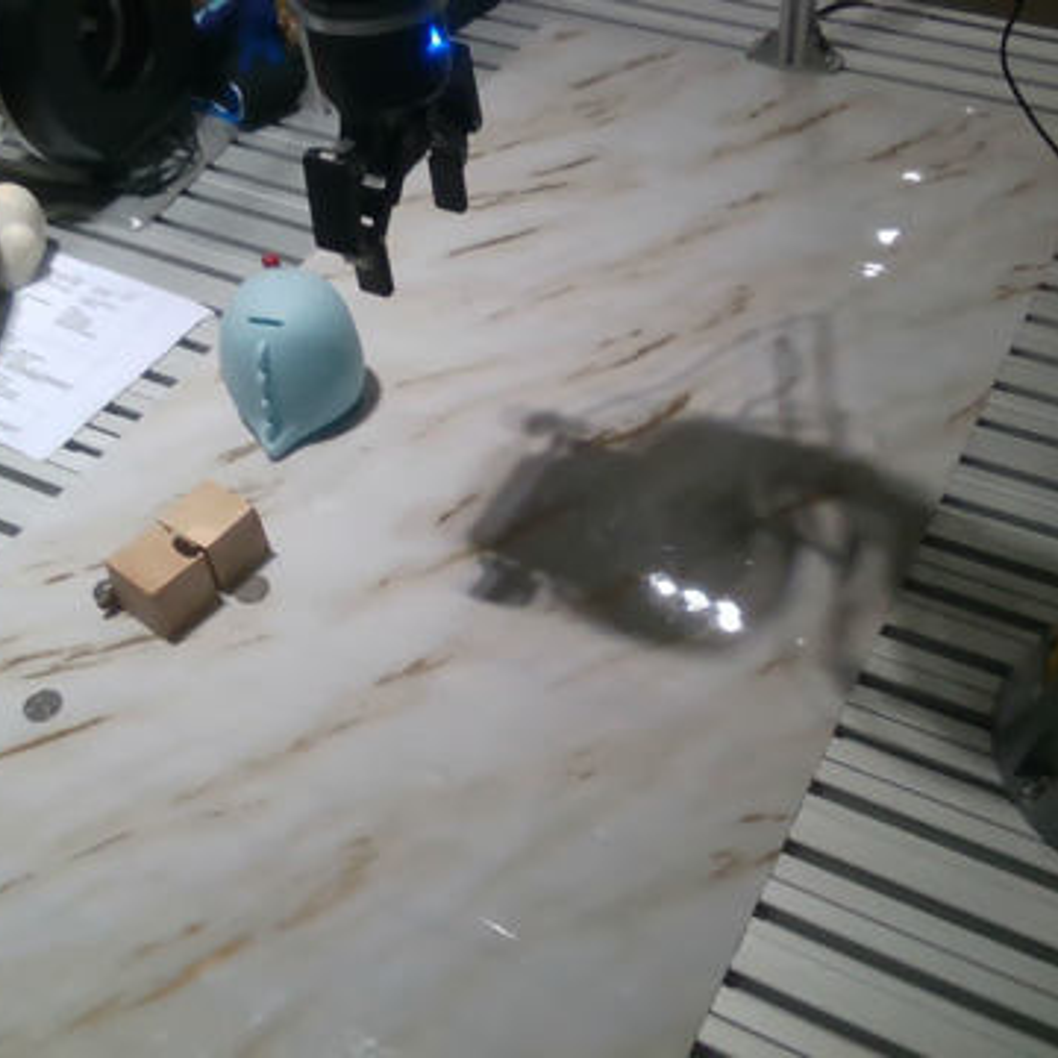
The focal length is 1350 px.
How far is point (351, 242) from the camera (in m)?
0.747
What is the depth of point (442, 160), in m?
0.834
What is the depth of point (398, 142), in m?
0.751
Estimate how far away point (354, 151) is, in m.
0.736
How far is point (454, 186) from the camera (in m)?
0.845
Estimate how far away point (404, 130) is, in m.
0.750
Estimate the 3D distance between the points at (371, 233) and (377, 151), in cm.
4.6
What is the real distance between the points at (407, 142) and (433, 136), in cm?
5.6
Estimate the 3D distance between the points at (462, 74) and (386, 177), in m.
0.092
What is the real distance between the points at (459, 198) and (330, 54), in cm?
15.8
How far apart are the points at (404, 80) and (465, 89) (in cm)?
10.0
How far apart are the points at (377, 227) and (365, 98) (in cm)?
7.5
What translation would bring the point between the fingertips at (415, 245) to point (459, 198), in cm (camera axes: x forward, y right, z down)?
1.6, 2.6, -3.3
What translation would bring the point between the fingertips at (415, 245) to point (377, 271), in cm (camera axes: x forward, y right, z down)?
-4.3, -1.7, 2.5
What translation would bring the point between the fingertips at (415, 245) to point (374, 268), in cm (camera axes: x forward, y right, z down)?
-4.7, -1.8, 2.4
